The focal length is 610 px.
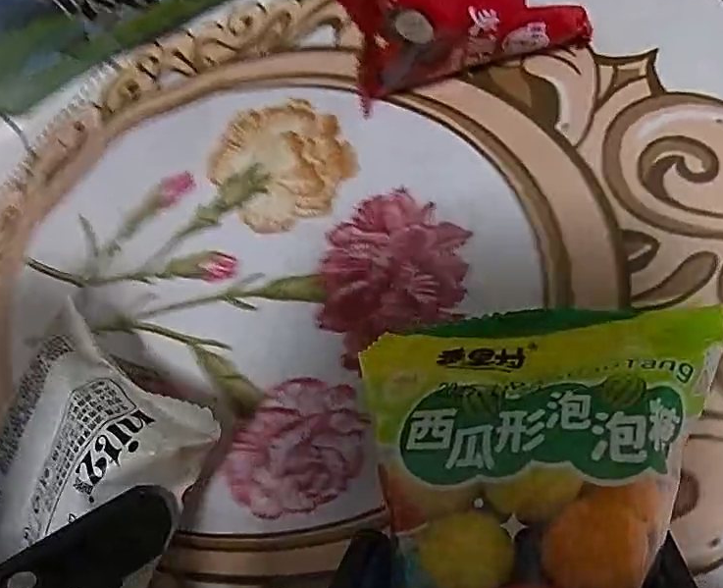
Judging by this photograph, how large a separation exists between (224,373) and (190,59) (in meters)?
0.12

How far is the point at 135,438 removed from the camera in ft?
0.45

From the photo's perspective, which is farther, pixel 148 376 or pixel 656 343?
pixel 148 376

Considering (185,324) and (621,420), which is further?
(185,324)

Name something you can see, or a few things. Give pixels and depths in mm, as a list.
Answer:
- green candy packet [536, 508]: 88 mm

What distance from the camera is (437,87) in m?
0.15

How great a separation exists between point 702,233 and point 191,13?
18.8 cm

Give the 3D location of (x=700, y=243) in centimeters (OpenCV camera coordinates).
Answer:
(6.7, -1.2, 10.9)

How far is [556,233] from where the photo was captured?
12.5cm

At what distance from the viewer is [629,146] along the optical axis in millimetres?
121

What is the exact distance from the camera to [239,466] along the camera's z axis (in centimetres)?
14.7

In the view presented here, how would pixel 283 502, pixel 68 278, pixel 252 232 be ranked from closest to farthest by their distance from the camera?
1. pixel 283 502
2. pixel 252 232
3. pixel 68 278

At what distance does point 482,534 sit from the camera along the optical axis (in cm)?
9.1

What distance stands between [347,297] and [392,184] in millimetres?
29

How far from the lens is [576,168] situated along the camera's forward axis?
4.96 inches

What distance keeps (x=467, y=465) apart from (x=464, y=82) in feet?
0.31

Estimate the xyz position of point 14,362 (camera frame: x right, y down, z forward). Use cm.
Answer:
(-13.6, 2.0, 20.6)

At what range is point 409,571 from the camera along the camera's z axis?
0.10m
